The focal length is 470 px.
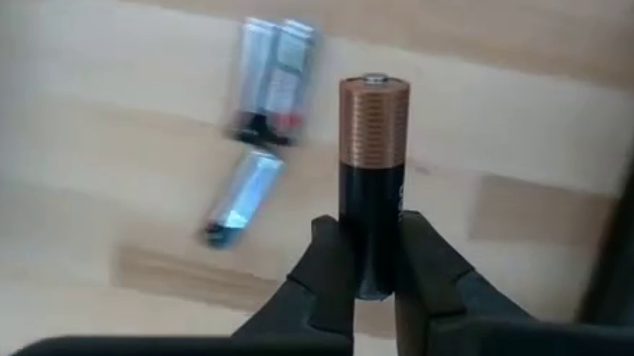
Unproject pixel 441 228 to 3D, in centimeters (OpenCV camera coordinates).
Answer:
(5.5, 2.2, 20.9)

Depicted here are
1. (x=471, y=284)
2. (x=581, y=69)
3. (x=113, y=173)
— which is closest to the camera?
(x=471, y=284)

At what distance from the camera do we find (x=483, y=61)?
0.190 m

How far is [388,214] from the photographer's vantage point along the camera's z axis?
95mm

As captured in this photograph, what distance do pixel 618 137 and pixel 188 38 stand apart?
183 mm

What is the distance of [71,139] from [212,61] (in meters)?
0.075

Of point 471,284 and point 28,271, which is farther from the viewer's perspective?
point 28,271

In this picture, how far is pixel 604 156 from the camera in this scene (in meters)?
0.197

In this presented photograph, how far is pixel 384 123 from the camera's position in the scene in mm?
88

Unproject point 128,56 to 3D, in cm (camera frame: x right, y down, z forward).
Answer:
(-8.0, -5.2, 19.7)

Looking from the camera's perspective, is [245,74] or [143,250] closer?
[245,74]

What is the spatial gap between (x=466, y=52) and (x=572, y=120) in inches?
2.06

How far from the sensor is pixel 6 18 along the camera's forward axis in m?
0.195

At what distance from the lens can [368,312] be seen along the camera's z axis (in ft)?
0.283

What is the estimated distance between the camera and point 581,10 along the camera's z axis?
183 millimetres

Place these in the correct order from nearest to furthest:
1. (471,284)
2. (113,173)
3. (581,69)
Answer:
(471,284), (581,69), (113,173)

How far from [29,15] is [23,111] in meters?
0.042

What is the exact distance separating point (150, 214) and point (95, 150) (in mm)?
37

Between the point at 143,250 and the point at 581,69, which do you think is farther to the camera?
the point at 143,250

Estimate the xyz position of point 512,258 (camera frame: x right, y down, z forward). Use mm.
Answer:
(86, 36, 211)

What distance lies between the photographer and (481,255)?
0.212 meters

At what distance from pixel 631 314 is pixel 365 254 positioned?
6.78 inches

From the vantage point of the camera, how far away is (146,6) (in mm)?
191
